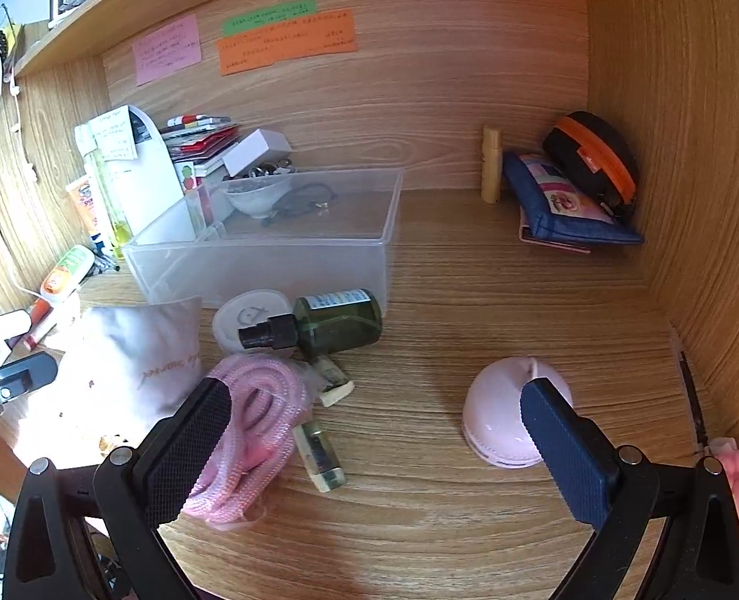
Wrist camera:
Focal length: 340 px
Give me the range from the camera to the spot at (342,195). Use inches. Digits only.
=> 14.7
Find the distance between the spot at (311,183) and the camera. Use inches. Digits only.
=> 14.5
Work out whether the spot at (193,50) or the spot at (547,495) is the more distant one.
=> spot at (193,50)
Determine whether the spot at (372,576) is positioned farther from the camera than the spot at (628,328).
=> No
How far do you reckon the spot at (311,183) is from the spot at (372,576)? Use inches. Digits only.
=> 14.4
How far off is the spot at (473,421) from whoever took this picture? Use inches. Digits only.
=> 6.6
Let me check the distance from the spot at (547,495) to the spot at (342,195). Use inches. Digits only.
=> 13.5
